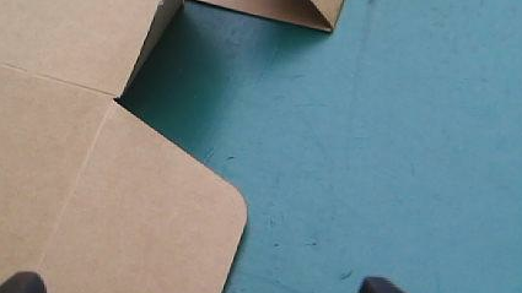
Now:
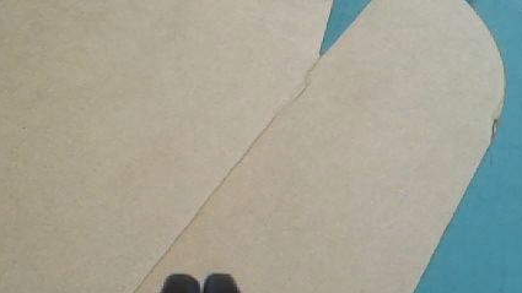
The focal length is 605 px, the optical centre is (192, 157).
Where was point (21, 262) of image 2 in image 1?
out of view
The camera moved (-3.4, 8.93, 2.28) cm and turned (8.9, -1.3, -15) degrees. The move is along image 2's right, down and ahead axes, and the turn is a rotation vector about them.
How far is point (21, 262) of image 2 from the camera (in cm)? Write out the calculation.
Match in image 1: out of view, so can't triangulate
Depth by eye ≈ 27.2 cm
